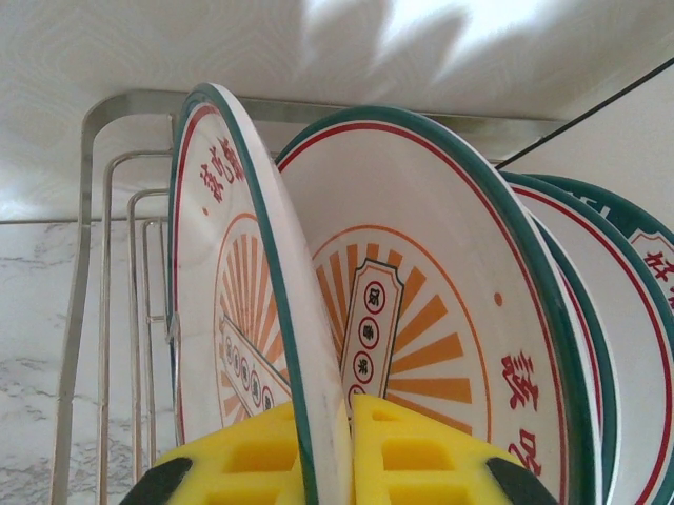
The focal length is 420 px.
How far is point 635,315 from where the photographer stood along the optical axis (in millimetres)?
146

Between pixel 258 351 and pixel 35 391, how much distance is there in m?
0.156

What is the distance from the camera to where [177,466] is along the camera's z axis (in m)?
0.061

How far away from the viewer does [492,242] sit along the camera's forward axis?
102mm

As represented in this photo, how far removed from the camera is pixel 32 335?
0.232 meters

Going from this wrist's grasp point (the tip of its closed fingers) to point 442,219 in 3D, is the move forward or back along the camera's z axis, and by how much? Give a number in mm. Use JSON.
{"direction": "forward", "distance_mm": 27}

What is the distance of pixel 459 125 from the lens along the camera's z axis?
0.252 m

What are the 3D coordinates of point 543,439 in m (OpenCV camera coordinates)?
(0.046, 0.041, 0.092)

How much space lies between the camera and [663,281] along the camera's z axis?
0.168 m

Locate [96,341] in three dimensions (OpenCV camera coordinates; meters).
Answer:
(-0.140, 0.050, 0.240)

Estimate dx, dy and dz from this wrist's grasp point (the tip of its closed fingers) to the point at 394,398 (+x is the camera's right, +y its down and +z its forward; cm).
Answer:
(2.0, 1.4, 5.3)

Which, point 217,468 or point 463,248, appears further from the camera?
point 463,248

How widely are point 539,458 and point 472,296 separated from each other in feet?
0.137

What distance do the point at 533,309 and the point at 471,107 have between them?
0.611 feet

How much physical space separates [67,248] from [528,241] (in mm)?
267

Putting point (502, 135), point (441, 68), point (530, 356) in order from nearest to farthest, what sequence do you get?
point (530, 356)
point (441, 68)
point (502, 135)

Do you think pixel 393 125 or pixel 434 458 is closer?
pixel 434 458

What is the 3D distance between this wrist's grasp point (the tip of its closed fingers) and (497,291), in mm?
49

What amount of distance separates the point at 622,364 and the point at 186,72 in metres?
0.211

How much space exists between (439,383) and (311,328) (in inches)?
3.20

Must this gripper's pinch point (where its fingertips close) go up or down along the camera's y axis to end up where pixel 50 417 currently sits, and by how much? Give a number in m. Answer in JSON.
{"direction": "down", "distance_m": 0.050}

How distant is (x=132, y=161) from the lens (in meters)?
0.221

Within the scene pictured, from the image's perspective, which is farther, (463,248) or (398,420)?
(463,248)

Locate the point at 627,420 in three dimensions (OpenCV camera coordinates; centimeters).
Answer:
(10.4, 5.9, 14.6)

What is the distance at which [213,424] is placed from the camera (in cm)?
19.8

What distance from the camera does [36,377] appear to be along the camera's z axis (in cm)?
22.4

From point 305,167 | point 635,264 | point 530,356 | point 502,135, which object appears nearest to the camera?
point 530,356
